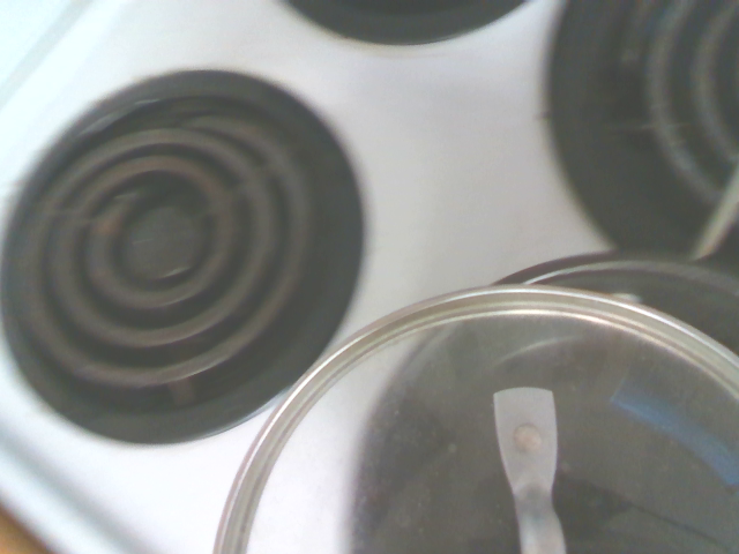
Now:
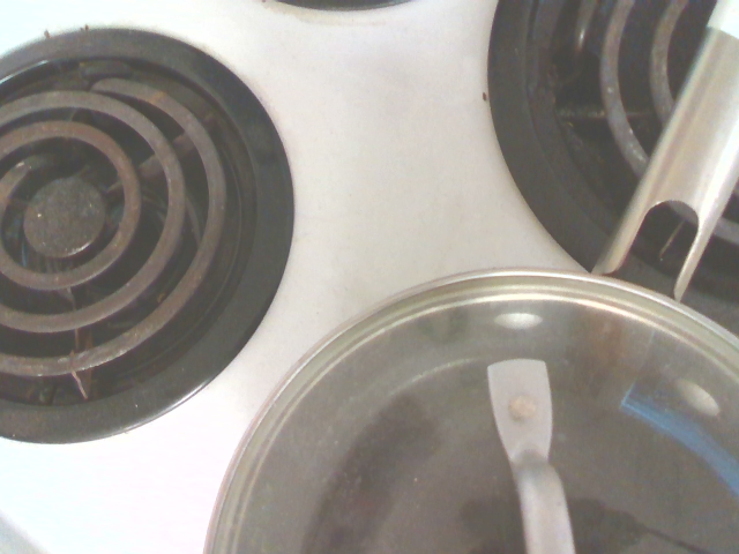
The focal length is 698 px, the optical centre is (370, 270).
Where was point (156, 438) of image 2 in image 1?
[251, 437]
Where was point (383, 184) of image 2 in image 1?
[448, 201]
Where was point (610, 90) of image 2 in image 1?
[657, 105]
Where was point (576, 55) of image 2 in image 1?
[620, 75]
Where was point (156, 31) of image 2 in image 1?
[236, 73]
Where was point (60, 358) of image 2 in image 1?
[159, 369]
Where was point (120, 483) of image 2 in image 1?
[220, 479]
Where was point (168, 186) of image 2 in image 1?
[252, 210]
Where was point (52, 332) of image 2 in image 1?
[155, 345]
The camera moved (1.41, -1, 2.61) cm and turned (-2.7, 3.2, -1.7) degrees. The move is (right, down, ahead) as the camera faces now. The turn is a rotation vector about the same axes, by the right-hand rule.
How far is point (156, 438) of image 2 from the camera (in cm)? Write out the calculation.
In image 1: (251, 437)
Lens distortion: small
Without the rotation = (251, 437) rotated by (2.7, -3.2, 1.7) degrees = (207, 400)
Disparity in x = 207 - 156 = 51 px
Pixels from centre = 207 - 370 = -163 px
Depth = (focal length * move right - pixels from centre * move ahead) / disparity = (698 * 1.41 - (-163) * 2.61) / 51 = (984.18 - (-425.43)) / 51 = 1409.61 / 51 = 27.6 cm
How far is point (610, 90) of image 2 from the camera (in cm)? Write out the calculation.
In image 1: (657, 105)
Lens distortion: small
Without the rotation = (657, 105) rotated by (2.7, -3.2, 1.7) degrees = (621, 82)
Disparity in x = 621 - 610 = 11 px
Pixels from centre = 621 - 370 = 251 px
Depth = (focal length * move right - pixels from centre * move ahead) / disparity = (698 * 1.41 - 251 * 2.61) / 11 = (984.18 - 655.11) / 11 = 329.07 / 11 = 29.9 cm
